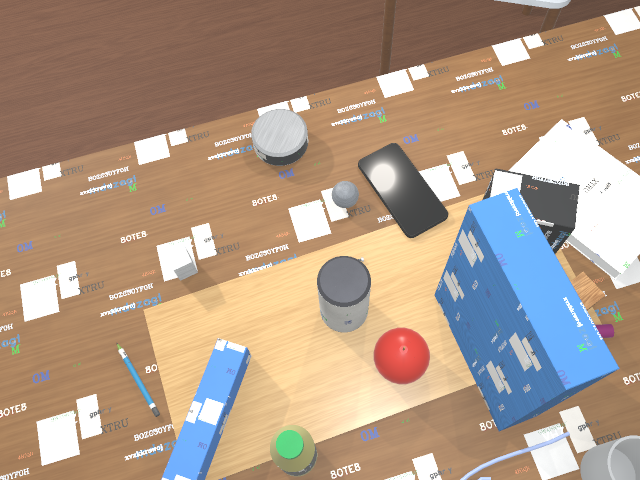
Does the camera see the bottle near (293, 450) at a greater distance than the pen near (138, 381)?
No
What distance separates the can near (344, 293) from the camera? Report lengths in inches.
31 in
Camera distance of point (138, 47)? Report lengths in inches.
80 in
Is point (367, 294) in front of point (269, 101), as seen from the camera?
Yes
